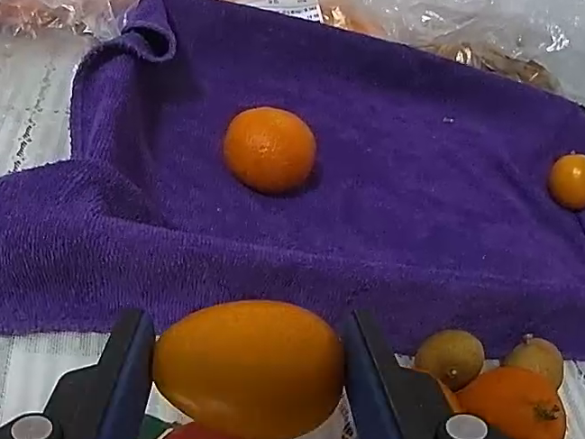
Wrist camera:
Query: On which side should I place a label so it stays clear of the purple towel at (424,217), left or right?
Result: left
Query: Does the part of the purple towel at (424,217) lie within pixel columns width / 2 to width?
Result: yes
